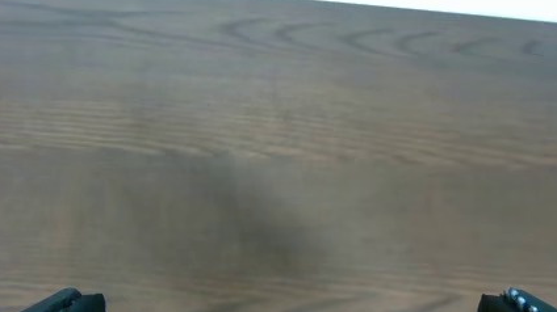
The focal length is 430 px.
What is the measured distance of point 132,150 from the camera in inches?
21.26

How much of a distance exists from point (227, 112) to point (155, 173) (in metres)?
0.133

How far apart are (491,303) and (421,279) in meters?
0.419

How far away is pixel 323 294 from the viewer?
456 mm

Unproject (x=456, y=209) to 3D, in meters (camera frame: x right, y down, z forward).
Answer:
(0.228, 0.068, 0.536)

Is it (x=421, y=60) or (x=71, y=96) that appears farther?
(x=421, y=60)

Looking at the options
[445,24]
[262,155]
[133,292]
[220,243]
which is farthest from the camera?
[445,24]

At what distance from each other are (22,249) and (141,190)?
0.437ft

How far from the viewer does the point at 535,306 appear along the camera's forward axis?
0.257 ft

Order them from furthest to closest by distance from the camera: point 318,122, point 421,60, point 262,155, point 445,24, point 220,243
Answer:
point 445,24 > point 421,60 > point 318,122 > point 262,155 > point 220,243

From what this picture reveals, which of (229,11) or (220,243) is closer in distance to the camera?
(220,243)

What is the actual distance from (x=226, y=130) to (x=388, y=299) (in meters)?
0.292

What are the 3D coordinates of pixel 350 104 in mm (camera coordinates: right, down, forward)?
(105, -76, 623)

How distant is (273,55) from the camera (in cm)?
66.7

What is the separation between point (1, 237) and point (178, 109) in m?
0.252

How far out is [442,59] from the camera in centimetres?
70.5

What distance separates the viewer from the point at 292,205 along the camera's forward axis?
0.517 m

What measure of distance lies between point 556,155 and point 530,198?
104 millimetres

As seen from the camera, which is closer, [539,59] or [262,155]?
[262,155]

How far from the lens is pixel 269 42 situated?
68.4 centimetres

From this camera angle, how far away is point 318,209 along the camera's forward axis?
51.6 cm

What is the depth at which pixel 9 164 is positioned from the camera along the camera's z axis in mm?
512

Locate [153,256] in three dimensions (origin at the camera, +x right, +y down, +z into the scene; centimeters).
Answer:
(-13.5, 10.9, 46.4)
